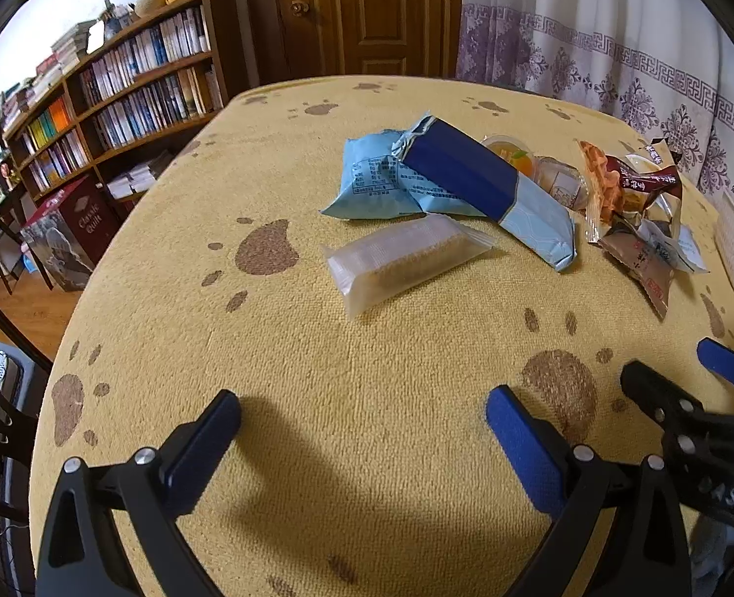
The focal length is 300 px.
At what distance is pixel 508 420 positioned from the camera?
0.297 ft

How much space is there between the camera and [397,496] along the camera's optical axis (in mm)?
90

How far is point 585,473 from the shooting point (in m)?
0.053

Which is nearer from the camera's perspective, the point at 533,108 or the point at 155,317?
the point at 155,317

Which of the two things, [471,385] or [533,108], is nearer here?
[471,385]

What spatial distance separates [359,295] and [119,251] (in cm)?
19.7

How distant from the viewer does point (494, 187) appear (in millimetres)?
141

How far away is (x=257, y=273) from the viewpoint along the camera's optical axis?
0.153 meters

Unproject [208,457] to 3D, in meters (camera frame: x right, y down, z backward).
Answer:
(-0.050, 0.050, -0.077)

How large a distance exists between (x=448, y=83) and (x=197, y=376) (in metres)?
0.506

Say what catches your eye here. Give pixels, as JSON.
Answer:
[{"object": "dark red box", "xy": [83, 220]}]

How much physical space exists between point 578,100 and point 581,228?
704 mm

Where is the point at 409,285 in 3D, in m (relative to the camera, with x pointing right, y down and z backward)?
(0.020, -0.006, -0.142)

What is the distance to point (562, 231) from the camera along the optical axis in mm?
143

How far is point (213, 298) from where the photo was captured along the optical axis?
0.472ft

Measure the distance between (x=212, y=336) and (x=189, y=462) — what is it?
0.244 ft

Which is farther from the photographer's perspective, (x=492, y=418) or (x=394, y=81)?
(x=394, y=81)

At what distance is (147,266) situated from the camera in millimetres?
162
